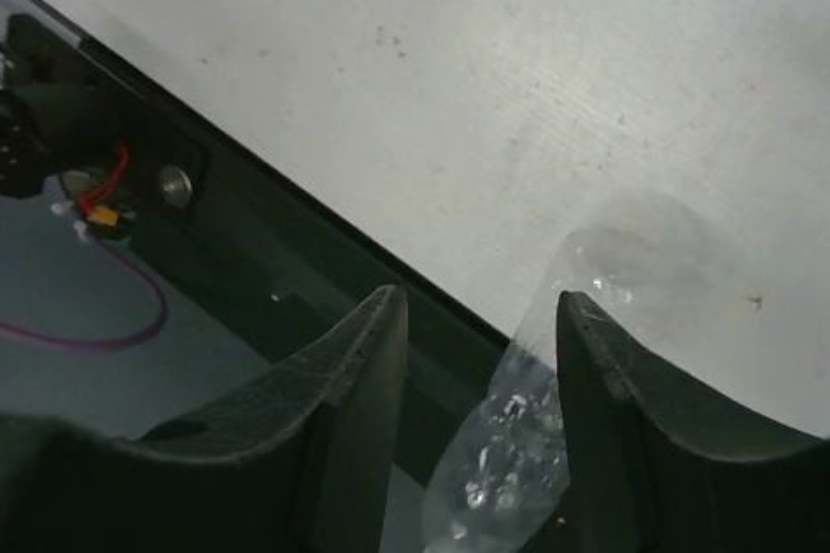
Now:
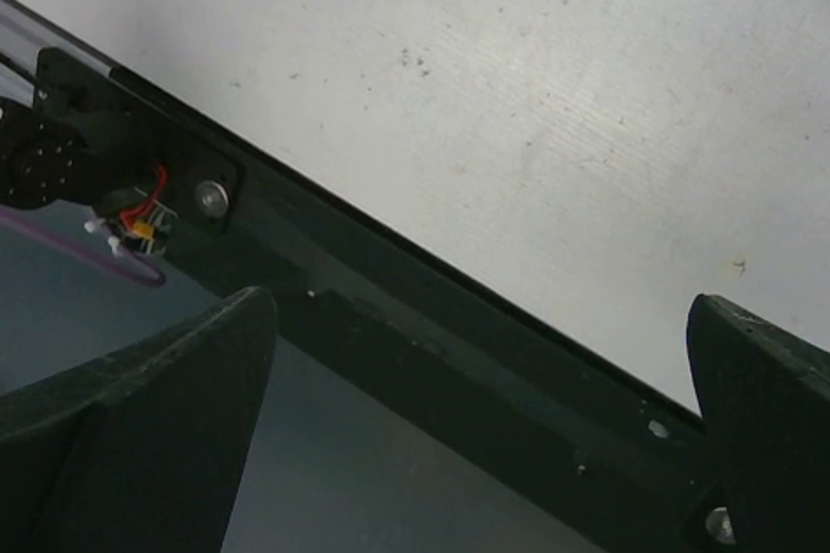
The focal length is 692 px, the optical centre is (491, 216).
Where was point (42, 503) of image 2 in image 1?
on the gripper
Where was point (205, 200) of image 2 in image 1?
[167, 187]
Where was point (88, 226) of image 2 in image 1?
[55, 208]
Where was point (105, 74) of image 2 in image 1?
[75, 45]
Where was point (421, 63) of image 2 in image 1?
[397, 43]
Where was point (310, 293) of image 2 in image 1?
[274, 297]
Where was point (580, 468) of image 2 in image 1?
[560, 519]
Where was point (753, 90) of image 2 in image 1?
[781, 88]
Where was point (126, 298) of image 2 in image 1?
[93, 287]
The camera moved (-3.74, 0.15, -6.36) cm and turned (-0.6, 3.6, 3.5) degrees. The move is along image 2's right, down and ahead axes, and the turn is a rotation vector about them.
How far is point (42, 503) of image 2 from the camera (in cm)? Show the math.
Match in image 1: it moves with the camera, so can't triangulate
Depth: about 7.3 cm
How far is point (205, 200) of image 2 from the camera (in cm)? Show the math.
Match in image 1: (167, 187)
Lens distortion: small
With the camera's turn undone = (167, 187) rotated by (0.6, -3.6, -3.5) degrees = (111, 201)
Shift in x = 111 - 205 = -94 px
Pixels from centre = 111 - 491 = -380 px
Depth = (focal length * move right - pixels from centre * move ahead) / shift = (692 * (-3.74) - (-380) * (-6.36)) / (-94) = (-2588.08 - 2416.8) / (-94) = -5004.88 / (-94) = 53.2 cm
